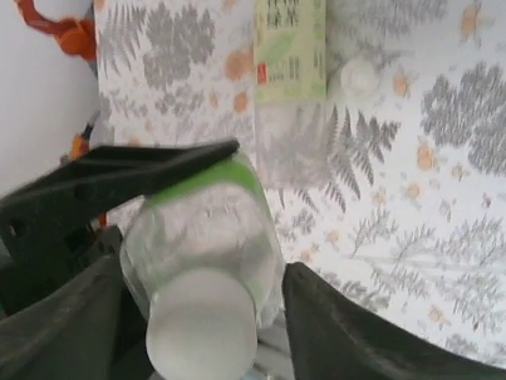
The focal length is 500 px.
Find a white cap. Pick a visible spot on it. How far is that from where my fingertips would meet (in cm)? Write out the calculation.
Where the fingertips would meet: at (201, 269), depth ~ 14.9 cm
White cap: at (201, 340), depth ~ 13.8 cm
Ahead = object depth - fingertip depth = 13.8 - 14.9 = -1.1 cm
Right of the fingertips ~ 0.0 cm
Down from the fingertips ~ 1.8 cm
Total distance = sqrt(ahead**2 + right**2 + down**2) = sqrt((-1.1)**2 + 0.0**2 + 1.8**2) = 2.1 cm
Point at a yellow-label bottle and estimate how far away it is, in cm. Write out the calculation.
Pixel: (291, 38)
Edge pixels: (255, 62), (324, 60)
Size in the image = sqrt((324 - 255)**2 + (62 - 60)**2) = 69 px
Real size ~ 5.6 cm
Distance = focal length * real size / size in the image = 500 * 5.6 / 69 = 40.6 cm
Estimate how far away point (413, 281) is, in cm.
38.7
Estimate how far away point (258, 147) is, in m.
0.508
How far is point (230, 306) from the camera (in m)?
0.137
